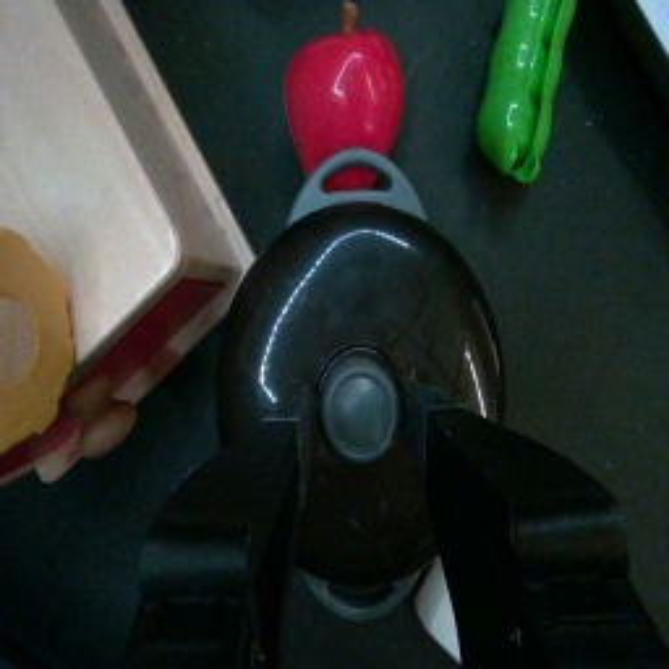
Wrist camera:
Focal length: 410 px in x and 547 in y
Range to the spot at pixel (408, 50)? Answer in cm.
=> 18.9 centimetres
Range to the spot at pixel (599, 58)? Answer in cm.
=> 18.5 centimetres
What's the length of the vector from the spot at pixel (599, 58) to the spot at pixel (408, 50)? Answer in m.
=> 0.087 metres
